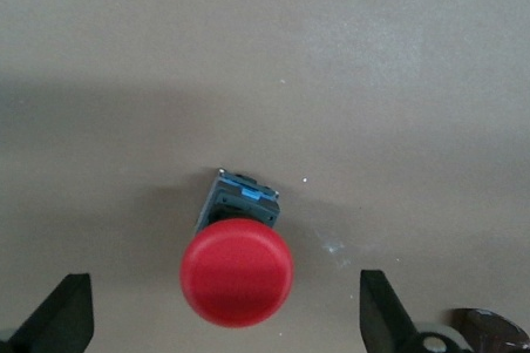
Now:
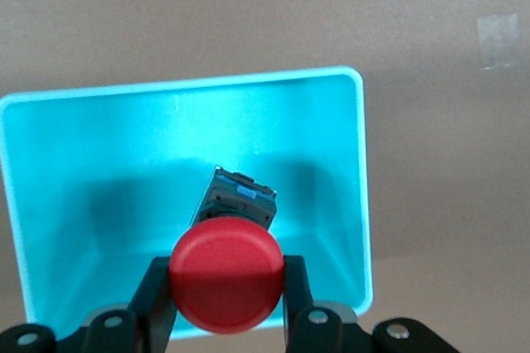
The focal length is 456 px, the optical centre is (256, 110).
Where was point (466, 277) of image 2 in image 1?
out of view
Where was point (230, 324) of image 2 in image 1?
moved
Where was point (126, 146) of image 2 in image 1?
out of view
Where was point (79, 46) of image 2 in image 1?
out of view
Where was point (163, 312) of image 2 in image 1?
on the gripper
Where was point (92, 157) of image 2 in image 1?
out of view
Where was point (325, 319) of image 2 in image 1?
on the gripper
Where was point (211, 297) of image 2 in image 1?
moved
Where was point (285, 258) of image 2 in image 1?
on the gripper
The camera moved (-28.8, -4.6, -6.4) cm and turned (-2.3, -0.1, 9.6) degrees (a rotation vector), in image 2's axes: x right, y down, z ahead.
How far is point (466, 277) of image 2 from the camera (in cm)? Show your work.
Match in image 1: out of view, so can't triangulate
Depth: about 28.2 cm
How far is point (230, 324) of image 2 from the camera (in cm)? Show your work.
Match in image 1: it moved, so can't triangulate
Depth: about 15.2 cm
